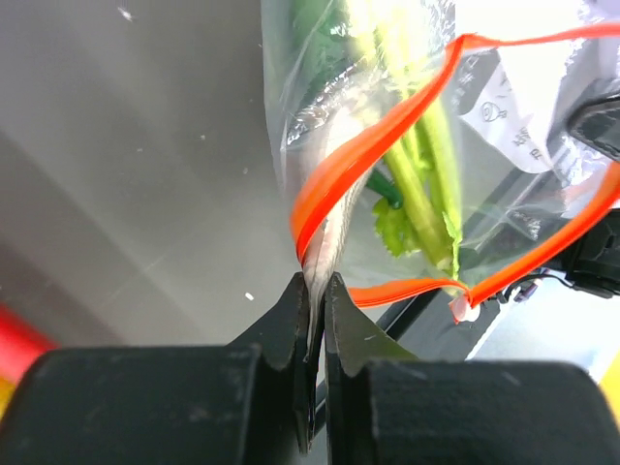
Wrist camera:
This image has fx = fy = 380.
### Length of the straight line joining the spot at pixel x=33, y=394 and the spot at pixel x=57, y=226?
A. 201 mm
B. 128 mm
A. 201 mm

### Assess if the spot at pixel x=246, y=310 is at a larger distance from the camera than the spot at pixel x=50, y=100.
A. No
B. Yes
B. Yes

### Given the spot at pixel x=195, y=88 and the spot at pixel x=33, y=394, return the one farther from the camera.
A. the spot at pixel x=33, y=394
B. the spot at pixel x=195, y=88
B. the spot at pixel x=195, y=88

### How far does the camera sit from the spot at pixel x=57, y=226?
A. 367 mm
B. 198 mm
B. 198 mm

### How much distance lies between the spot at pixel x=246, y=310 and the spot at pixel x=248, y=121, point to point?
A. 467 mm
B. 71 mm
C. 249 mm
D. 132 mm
D. 132 mm

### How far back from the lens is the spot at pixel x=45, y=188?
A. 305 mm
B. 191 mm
B. 191 mm

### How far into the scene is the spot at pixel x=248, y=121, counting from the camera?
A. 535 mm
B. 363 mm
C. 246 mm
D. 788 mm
C. 246 mm

